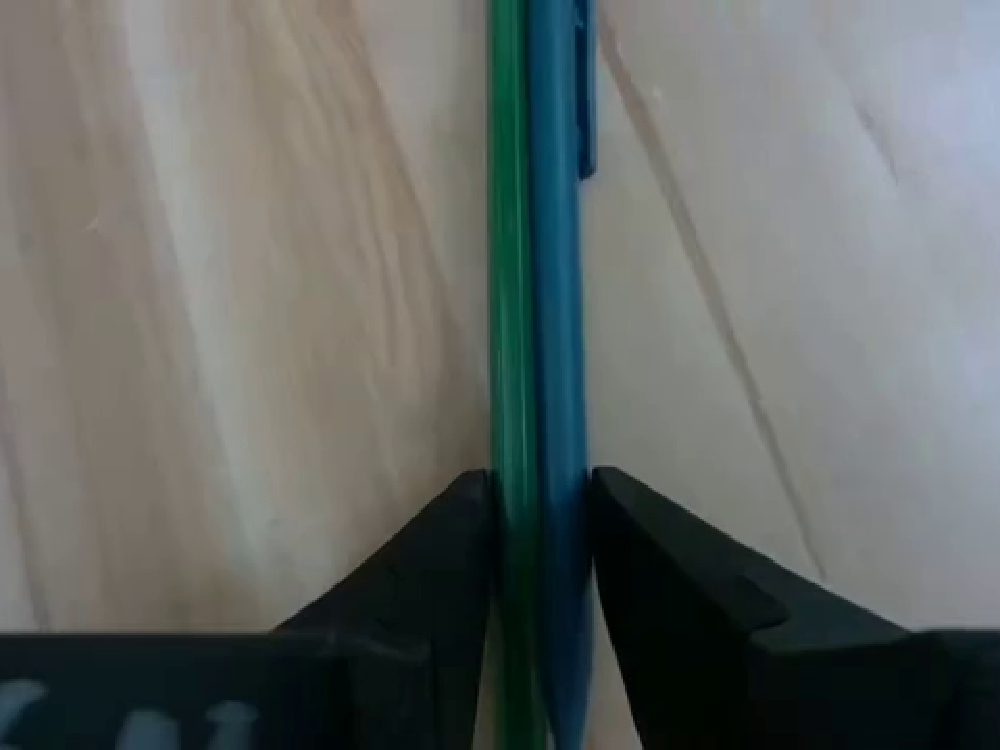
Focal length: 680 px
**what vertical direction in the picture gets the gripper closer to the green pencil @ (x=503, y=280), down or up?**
Up

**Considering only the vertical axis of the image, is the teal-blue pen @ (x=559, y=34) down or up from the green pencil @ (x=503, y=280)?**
Up

